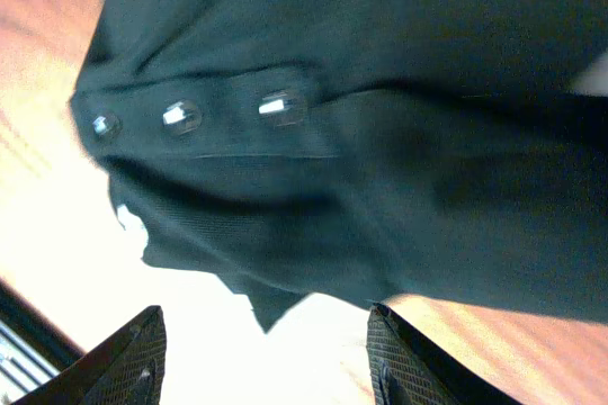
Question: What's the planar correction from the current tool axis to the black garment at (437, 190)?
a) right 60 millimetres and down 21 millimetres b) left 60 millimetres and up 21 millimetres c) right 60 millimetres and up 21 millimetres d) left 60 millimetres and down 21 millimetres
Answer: c

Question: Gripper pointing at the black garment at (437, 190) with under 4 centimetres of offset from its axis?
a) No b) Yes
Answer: a

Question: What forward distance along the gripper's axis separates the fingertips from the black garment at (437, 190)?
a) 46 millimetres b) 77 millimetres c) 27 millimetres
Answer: a

